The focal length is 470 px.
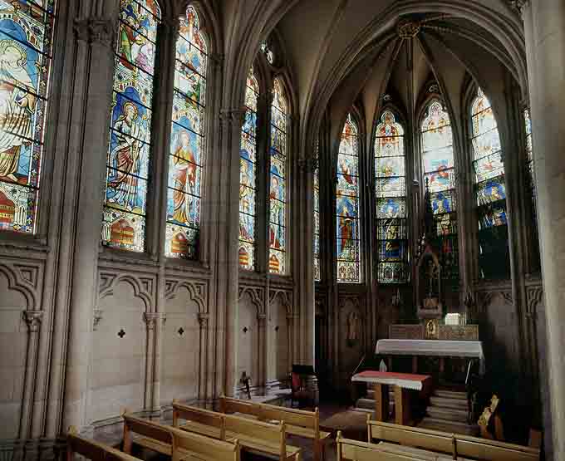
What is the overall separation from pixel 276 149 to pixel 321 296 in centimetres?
601

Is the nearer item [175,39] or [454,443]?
[454,443]

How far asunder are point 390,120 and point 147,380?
15.3 m

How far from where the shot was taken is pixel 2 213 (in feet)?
25.8

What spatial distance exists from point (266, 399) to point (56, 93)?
9.02 meters

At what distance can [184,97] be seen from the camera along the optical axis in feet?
39.5

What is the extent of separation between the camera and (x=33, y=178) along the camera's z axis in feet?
27.4

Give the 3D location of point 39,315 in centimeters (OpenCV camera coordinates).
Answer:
(-403, 141, 779)

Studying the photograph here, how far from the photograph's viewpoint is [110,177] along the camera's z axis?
9.84m

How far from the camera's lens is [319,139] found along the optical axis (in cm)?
1883

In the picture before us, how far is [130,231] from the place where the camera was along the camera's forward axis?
10148 mm

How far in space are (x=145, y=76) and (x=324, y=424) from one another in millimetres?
9428

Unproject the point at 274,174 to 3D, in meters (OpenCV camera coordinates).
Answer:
(-0.26, -1.83, 15.38)

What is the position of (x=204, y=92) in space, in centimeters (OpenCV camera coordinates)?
(-211, -374, 1273)

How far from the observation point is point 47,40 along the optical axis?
29.2 ft

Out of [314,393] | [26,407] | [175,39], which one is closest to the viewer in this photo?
[26,407]

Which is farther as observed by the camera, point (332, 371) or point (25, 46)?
point (332, 371)

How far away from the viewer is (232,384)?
456 inches

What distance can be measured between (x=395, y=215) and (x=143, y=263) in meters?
12.4

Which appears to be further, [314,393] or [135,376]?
[314,393]

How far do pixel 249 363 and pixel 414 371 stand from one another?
5074mm

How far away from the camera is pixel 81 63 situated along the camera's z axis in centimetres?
888

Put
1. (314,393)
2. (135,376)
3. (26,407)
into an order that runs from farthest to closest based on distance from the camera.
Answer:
(314,393) → (135,376) → (26,407)
